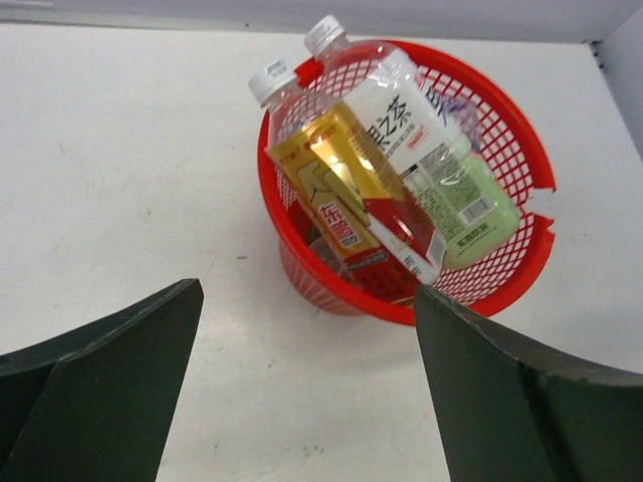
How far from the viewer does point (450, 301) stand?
0.395ft

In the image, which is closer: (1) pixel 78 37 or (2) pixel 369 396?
(2) pixel 369 396

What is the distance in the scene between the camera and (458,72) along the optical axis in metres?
0.358

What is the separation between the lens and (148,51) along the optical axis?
54.2 cm

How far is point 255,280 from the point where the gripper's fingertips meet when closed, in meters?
0.334

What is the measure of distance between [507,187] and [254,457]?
37.5 centimetres

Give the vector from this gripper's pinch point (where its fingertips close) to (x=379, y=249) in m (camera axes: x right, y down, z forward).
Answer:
(0.045, -0.014, 0.119)

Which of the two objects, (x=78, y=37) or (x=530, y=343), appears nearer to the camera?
(x=530, y=343)

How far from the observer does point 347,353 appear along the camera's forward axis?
18.53 inches

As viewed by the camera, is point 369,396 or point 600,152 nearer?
point 369,396

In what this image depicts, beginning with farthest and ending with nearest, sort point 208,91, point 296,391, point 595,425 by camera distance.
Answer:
point 208,91 > point 296,391 > point 595,425

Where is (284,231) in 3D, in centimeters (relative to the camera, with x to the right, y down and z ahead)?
(-2.4, -1.0, 27.4)

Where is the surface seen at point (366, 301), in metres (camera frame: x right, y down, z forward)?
(0.032, 0.038, 0.270)

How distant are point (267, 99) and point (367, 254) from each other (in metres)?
0.122

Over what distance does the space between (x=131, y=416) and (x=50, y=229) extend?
1.429ft

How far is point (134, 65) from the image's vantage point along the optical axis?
531 millimetres

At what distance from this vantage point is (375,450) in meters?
0.443

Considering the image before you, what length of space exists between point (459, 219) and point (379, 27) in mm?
487

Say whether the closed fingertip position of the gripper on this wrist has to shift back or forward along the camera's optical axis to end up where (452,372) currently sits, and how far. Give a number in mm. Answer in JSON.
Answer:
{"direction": "back", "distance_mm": 43}

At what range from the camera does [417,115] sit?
288 millimetres

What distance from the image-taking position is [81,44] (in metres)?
0.525

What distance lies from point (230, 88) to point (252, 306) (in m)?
0.308

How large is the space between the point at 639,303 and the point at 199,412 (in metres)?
0.637

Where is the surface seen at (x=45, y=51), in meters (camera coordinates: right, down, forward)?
(-0.358, -0.253, 0.510)

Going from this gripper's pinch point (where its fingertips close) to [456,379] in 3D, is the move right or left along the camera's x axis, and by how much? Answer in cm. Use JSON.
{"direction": "right", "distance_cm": 4.1}

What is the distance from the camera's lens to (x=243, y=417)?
42.5 cm

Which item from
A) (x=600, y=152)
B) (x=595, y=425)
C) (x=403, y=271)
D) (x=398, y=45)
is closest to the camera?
(x=595, y=425)
